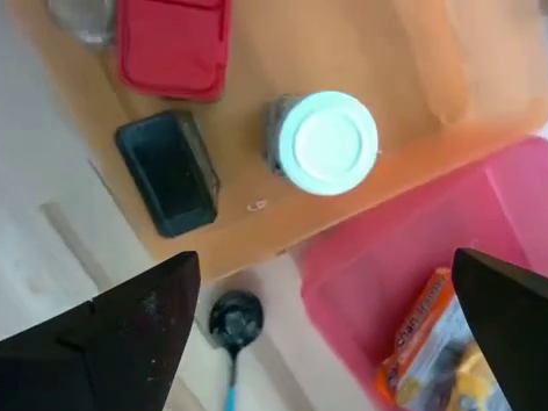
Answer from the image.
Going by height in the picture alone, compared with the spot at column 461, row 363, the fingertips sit higher.
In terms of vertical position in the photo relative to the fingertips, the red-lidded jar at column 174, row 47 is further up.
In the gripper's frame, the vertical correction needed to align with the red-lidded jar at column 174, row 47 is 6 cm up.
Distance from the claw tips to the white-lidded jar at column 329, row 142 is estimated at 7 cm.
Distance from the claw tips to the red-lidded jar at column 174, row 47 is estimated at 13 cm.
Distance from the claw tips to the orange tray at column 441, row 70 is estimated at 22 cm.
